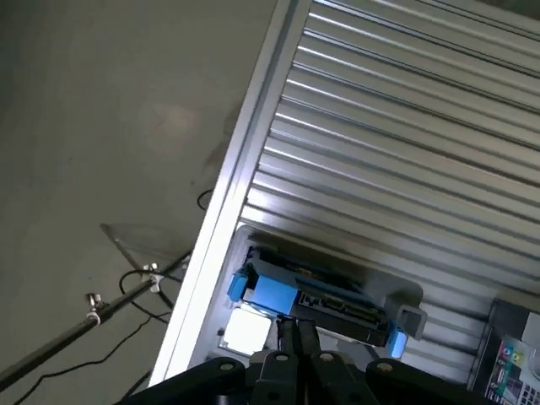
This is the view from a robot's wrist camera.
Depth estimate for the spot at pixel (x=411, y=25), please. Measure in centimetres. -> Around 37 centimetres
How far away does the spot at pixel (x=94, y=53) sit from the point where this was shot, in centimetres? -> Around 122 centimetres
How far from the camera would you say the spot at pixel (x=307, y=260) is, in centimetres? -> Around 36 centimetres
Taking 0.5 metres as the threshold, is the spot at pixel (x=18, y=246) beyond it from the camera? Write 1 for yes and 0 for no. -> 1
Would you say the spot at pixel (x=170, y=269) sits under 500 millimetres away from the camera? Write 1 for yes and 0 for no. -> 0
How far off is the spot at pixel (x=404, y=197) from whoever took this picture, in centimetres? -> Around 37 centimetres
